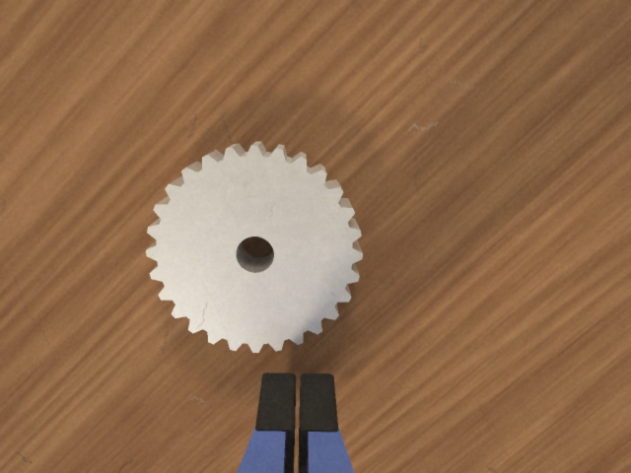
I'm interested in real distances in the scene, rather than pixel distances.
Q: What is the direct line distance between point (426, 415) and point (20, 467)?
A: About 11.7 cm.
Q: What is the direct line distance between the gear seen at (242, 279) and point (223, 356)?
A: About 3.0 cm.
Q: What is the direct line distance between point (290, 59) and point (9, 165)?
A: About 7.3 cm.
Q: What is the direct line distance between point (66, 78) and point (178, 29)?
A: About 2.9 cm.
